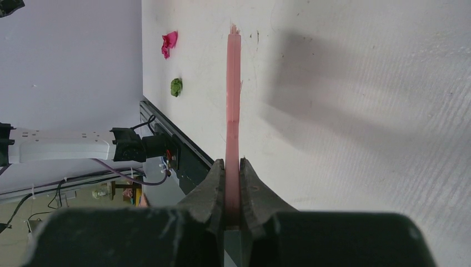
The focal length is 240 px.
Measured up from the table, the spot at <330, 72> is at 0cm.
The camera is 22cm above the table.
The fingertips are 14cm off the table.
